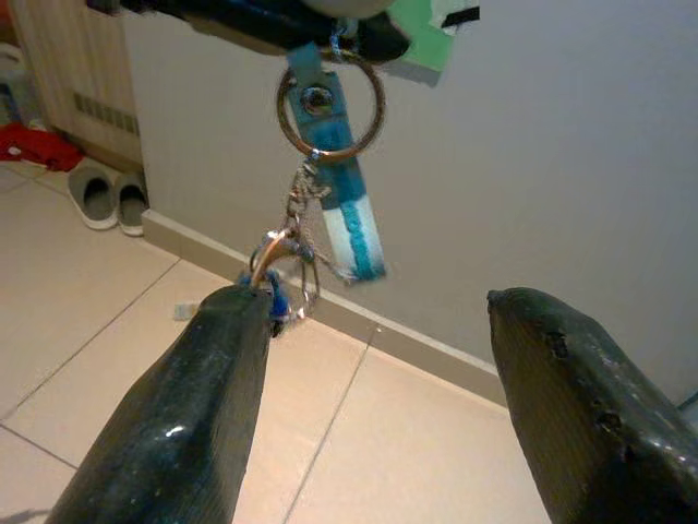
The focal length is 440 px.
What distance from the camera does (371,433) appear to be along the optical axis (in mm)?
884

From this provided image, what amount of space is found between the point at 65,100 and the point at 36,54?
114mm

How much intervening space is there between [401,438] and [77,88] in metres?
1.12

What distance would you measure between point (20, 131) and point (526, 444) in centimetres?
155.1

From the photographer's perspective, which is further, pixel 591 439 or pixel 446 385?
pixel 446 385

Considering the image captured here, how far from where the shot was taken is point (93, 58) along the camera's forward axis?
0.99 meters

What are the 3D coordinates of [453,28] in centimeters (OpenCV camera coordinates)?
(14.6, -31.5, 60.7)

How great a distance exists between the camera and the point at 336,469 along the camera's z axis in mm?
833

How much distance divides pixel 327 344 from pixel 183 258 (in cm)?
43.9

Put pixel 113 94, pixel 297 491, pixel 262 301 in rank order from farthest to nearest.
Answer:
pixel 113 94 → pixel 297 491 → pixel 262 301

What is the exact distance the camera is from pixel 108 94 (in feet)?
3.45

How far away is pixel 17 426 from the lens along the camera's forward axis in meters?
0.80

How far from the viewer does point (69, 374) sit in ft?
2.86

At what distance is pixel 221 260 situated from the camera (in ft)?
3.54

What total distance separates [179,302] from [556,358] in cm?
105.6

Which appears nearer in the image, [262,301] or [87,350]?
[262,301]

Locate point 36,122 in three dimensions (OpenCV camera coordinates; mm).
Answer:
(-876, -378, 1242)

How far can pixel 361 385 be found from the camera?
0.95 meters

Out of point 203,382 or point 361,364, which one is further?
point 361,364

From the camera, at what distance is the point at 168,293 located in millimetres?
1048

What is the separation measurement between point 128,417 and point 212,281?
108.1cm

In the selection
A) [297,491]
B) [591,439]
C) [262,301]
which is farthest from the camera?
[297,491]

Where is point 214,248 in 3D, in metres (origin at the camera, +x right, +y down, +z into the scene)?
(-0.323, -0.021, 1.069)
